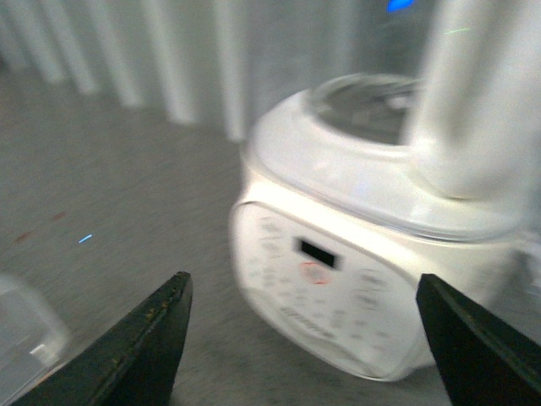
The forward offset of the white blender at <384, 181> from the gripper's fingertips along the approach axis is 8.9 cm.
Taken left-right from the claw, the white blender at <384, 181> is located 5.3 cm right.
